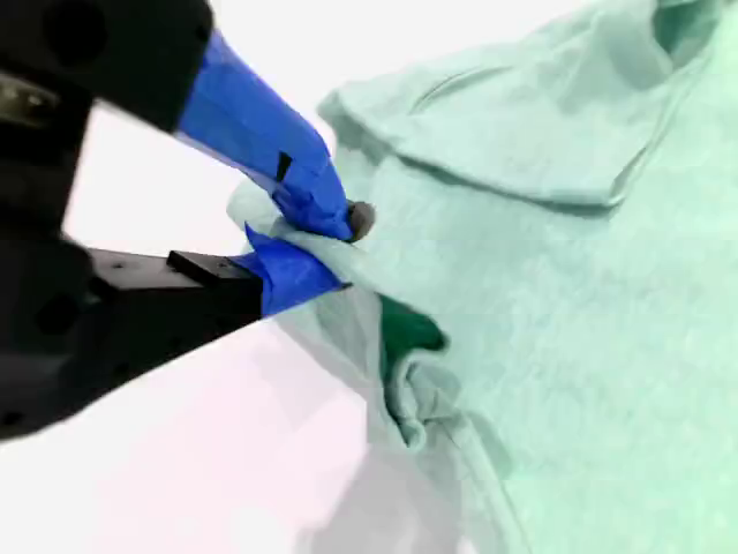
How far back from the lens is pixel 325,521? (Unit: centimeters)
Maybe 18.9 cm.
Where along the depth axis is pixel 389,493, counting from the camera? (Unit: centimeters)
Its depth is about 17.8 cm.
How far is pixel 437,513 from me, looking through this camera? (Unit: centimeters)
16.5 cm.
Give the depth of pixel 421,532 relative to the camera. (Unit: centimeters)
16.5 cm or so.
